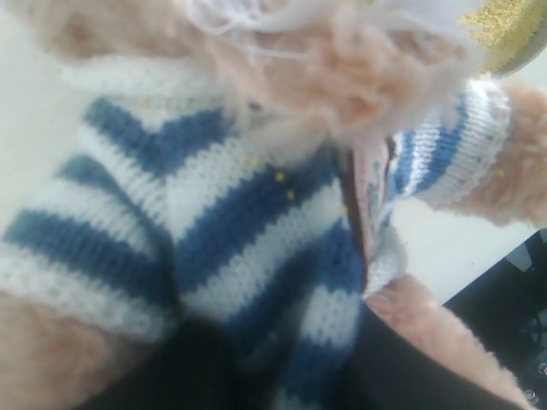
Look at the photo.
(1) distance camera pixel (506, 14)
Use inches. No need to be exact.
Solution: 9
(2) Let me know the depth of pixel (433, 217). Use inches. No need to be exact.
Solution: 12
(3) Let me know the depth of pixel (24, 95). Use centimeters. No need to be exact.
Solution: 17
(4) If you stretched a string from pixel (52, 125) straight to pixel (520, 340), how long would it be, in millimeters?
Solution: 408
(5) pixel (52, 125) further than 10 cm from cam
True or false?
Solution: true
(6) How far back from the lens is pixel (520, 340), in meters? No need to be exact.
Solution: 0.38
